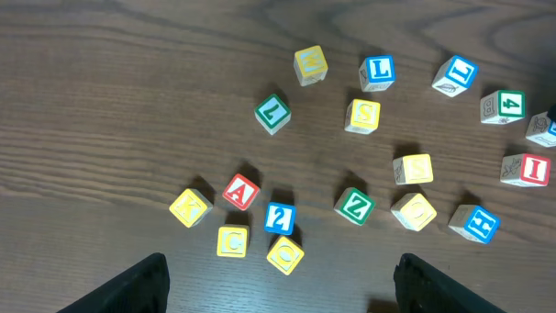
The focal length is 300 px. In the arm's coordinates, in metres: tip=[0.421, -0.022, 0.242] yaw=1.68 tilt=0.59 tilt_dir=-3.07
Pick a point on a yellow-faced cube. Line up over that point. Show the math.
Yellow-faced cube: pixel (286, 252)
Spot straight below the gripper: (272, 226)
Offset right in the image ≈ 0.014 m
Offset up in the image ≈ -0.027 m
Image right, in the arm's axes = (cos(yaw), sin(yaw)) = (cos(1.68), sin(1.68)) = (-0.109, 0.994)
Image up, in the arm's axes = (-sin(yaw), cos(yaw)) = (-0.994, -0.109)
Move = offset right · image right + offset up · image up = 0.014 · (-0.109, 0.994) + (-0.027) · (-0.994, -0.109) = (0.025, 0.017) m
Goal = tip + move = (0.421, -0.022) + (0.025, 0.017) = (0.446, -0.005) m
Distance to move = √(0.025² + 0.017²) = 0.030 m
Lined up already (within 0.02 m)? 0.030 ≥ 0.02, so no
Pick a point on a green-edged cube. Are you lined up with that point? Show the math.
Green-edged cube: pixel (272, 111)
Spot straight below the gripper: (272, 226)
Offset right in the image ≈ -0.003 m
Offset up in the image ≈ 0.123 m
Image right, in the arm's axes = (cos(yaw), sin(yaw)) = (cos(1.68), sin(1.68)) = (-0.109, 0.994)
Image up, in the arm's axes = (-sin(yaw), cos(yaw)) = (-0.994, -0.109)
Move = offset right · image right + offset up · image up = -0.003 · (-0.109, 0.994) + 0.123 · (-0.994, -0.109) = (-0.122, -0.016) m
Goal = tip + move = (0.421, -0.022) + (-0.122, -0.016) = (0.299, -0.038) m
Distance to move = √((-0.122)² + (-0.016)²) = 0.123 m
Lined up (within 0.02 m)? 0.123 ≥ 0.02, so no
